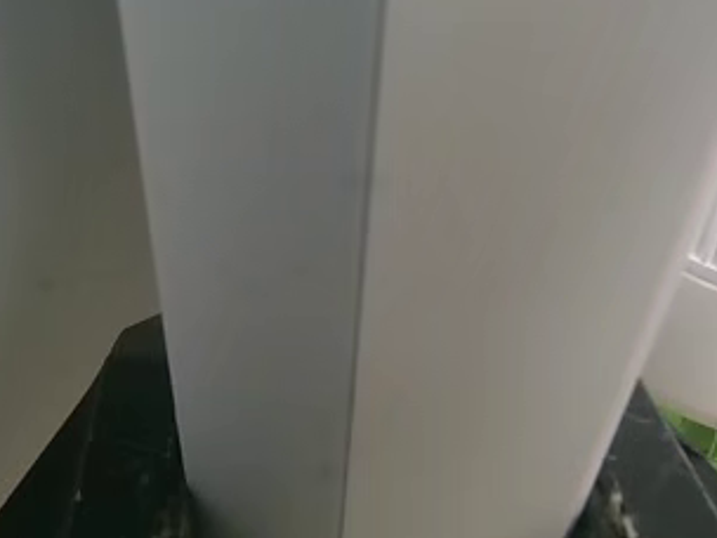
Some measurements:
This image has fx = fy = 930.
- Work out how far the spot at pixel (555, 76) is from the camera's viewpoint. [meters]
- 0.05 m
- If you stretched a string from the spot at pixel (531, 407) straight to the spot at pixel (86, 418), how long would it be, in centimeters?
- 3 cm
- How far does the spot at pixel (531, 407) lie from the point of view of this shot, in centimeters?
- 6 cm
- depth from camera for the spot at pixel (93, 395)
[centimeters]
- 7 cm
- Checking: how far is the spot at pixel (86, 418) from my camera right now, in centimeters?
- 7 cm
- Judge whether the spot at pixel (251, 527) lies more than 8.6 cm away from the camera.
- No
